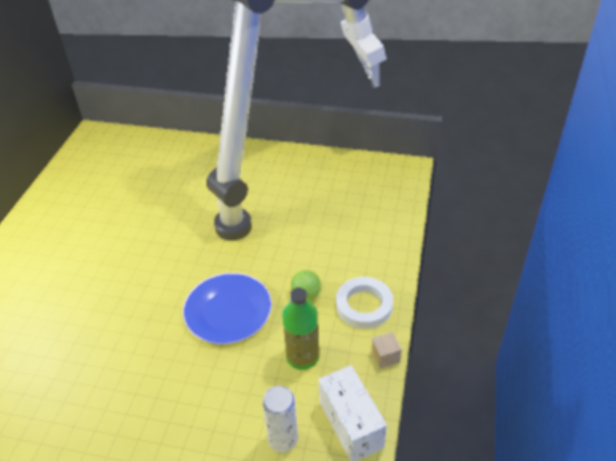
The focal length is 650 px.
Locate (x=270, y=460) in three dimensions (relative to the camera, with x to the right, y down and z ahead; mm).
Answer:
(-65, 395, 1133)

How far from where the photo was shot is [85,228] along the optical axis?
1551 millimetres

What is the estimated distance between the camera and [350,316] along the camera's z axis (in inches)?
51.68

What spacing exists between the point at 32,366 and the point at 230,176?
0.545 m

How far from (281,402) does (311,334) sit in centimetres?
16.3

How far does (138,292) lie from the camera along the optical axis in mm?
1407

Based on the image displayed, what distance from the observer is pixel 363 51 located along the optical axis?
1436mm

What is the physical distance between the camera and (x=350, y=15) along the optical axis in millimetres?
1396

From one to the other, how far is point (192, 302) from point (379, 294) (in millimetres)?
391

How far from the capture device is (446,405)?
2.169 m

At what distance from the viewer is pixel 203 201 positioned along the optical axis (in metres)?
1.605

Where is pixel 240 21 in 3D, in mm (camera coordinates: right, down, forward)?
(-127, -391, 1204)

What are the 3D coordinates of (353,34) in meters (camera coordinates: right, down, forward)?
(0.101, -0.439, 1.439)

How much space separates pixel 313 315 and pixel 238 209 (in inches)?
15.58

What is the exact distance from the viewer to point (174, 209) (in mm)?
1588

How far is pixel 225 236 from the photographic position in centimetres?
149.4
